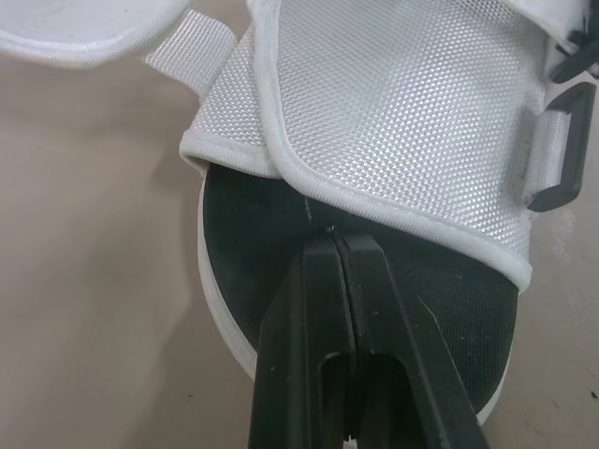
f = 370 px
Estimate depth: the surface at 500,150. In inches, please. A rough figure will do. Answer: about 4in
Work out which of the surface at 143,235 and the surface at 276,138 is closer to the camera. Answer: the surface at 276,138
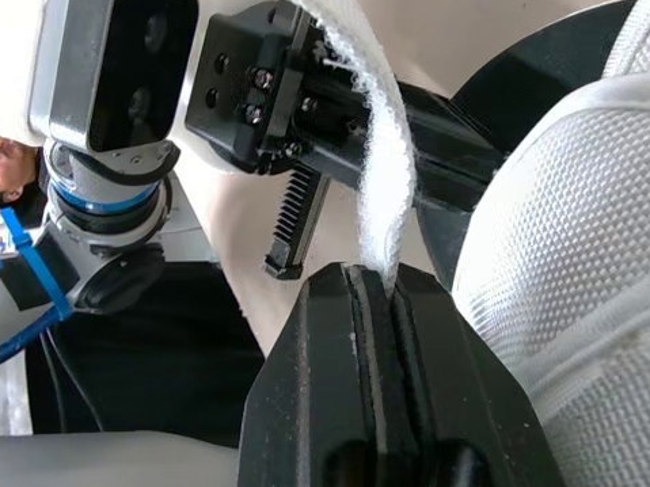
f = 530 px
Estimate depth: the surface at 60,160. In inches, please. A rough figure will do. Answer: about 9in
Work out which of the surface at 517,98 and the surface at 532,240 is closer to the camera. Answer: the surface at 532,240
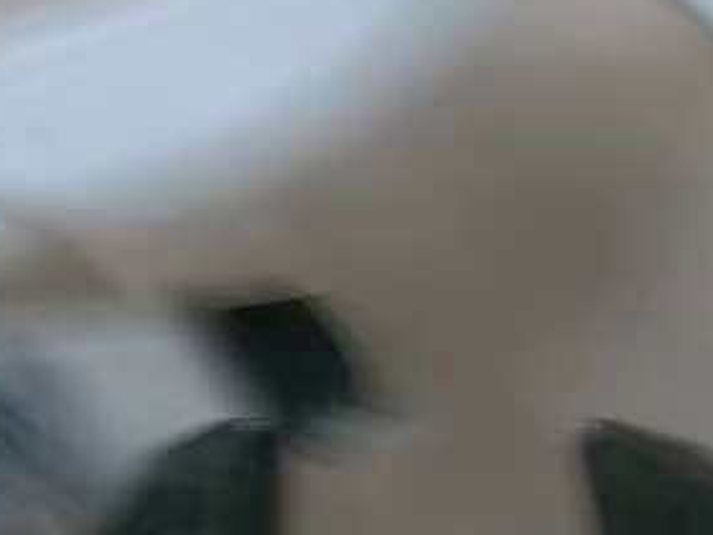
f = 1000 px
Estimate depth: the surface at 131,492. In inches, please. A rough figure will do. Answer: about 3in
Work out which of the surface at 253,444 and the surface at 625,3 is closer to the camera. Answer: the surface at 253,444
